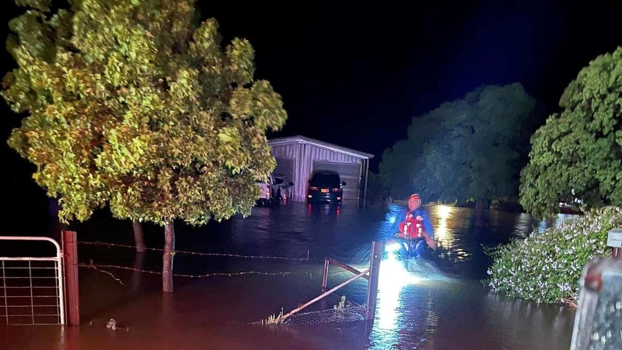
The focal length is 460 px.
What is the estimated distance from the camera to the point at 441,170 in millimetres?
18867

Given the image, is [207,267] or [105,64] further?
[207,267]

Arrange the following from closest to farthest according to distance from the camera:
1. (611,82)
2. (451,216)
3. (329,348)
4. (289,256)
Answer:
(329,348), (611,82), (289,256), (451,216)

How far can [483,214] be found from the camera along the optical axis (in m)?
24.7

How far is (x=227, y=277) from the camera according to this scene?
8.62 meters

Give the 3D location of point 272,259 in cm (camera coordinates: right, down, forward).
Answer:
(-88, 191, 1052)

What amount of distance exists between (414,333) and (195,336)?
2.75 meters

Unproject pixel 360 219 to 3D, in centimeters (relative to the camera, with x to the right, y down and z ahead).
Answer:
(217, 194, 2004)

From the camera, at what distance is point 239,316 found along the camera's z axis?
6304 mm

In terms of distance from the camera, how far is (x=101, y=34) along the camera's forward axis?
5.50 meters

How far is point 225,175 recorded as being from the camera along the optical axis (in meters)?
6.57

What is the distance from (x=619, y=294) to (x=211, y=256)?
9.89 m

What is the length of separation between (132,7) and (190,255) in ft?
20.5

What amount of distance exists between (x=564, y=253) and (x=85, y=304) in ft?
24.1

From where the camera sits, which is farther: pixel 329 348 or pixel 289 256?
pixel 289 256

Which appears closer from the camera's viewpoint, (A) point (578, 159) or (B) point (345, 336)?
(B) point (345, 336)

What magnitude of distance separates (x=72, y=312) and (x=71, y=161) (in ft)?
5.79

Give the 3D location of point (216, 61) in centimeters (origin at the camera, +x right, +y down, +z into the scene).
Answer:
(-126, -151, 622)

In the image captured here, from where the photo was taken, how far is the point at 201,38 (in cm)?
612

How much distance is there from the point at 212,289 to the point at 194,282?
63 centimetres

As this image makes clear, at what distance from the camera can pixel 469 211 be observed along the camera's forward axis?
2715 cm

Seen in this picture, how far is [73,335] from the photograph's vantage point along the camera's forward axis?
5.16m

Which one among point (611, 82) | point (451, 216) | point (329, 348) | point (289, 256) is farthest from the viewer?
point (451, 216)
